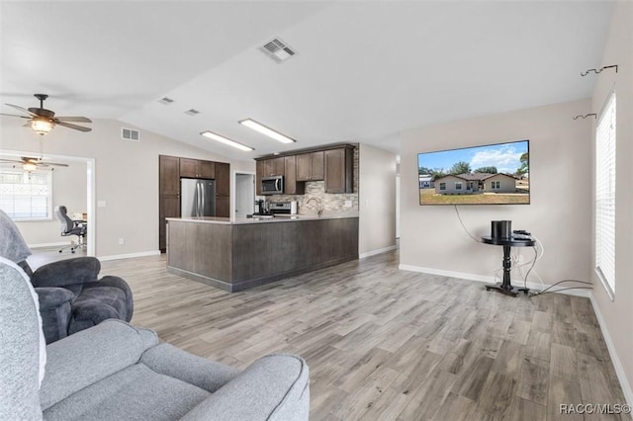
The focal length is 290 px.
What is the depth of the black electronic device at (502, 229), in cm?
360.2
